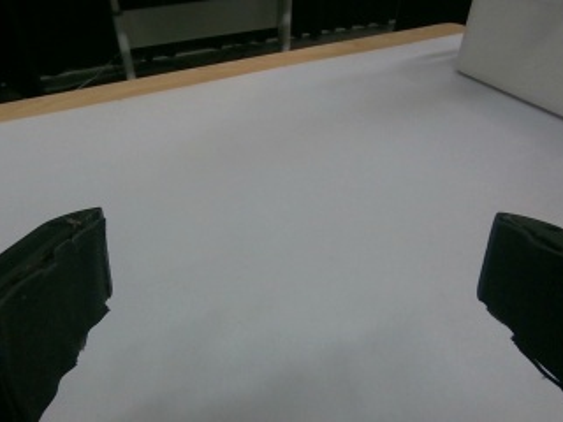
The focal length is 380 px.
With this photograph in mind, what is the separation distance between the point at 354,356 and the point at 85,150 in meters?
0.272

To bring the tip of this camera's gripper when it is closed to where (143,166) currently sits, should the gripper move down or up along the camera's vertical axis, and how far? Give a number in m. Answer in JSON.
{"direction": "up", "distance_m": 0.044}

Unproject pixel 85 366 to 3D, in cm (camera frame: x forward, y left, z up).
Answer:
(17.9, 9.5, -7.6)

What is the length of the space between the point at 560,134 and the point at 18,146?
0.486m

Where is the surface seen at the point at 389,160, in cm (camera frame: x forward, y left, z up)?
(32.2, -8.9, 4.1)

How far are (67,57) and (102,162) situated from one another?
5.778 feet

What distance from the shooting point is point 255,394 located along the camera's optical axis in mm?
175

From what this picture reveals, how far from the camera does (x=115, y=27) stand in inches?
58.41

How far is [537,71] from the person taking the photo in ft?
1.266

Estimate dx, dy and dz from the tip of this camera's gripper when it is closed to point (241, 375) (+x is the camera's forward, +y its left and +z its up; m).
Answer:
(0.067, 0.022, -0.071)

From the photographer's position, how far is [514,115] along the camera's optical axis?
15.26 inches

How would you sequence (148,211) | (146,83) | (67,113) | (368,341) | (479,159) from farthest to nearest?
(146,83) > (67,113) > (479,159) > (148,211) > (368,341)

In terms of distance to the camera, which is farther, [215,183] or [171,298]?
[215,183]

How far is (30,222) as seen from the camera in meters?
0.251

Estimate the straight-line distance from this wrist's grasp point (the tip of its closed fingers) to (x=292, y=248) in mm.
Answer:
131

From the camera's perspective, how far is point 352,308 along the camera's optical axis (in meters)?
0.212

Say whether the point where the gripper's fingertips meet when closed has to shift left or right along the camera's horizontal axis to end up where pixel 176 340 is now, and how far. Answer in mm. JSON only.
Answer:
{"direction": "left", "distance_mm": 56}

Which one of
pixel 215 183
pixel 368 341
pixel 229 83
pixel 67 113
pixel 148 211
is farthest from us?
pixel 229 83

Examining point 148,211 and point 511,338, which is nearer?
point 511,338

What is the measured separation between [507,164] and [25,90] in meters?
1.698

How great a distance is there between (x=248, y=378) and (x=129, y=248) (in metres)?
0.114

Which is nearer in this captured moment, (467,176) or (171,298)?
(171,298)

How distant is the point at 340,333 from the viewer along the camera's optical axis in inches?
7.91

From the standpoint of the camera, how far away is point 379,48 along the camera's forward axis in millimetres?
573

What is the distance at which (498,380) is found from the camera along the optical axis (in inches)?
7.35

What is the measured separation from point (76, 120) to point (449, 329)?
358 mm

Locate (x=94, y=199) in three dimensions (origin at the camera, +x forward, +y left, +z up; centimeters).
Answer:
(27.1, 13.7, 0.8)
